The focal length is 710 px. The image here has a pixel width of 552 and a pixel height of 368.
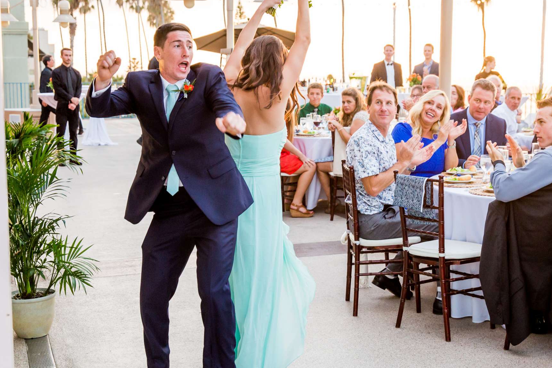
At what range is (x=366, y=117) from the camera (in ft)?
22.6

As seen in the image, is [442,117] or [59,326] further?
[442,117]

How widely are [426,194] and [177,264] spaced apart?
173 centimetres

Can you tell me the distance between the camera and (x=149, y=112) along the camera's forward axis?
2.95 metres

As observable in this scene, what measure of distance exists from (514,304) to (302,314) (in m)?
1.20

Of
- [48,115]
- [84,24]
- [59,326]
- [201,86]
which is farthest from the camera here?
[84,24]

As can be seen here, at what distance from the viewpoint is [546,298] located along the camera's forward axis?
12.5 feet

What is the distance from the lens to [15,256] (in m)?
3.82

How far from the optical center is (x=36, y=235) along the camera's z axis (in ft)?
12.5

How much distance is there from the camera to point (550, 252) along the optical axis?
148 inches

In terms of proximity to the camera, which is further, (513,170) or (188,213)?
(513,170)

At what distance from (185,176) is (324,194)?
5.45m

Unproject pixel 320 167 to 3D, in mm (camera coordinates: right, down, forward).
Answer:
(497, -183, 8032)

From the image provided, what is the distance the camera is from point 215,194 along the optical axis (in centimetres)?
298

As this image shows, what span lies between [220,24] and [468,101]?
162 ft

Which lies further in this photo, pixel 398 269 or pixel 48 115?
pixel 48 115

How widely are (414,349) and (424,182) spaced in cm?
98

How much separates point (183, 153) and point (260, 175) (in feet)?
1.52

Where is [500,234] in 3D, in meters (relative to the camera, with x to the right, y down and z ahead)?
(1.20, 0.27, 3.83)

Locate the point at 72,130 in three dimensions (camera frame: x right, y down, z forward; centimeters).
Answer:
(-343, -91, 1181)

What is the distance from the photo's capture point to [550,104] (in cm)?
384

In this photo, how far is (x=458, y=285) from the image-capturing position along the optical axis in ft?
15.0

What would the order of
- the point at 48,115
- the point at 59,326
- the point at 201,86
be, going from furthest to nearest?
the point at 48,115 → the point at 59,326 → the point at 201,86
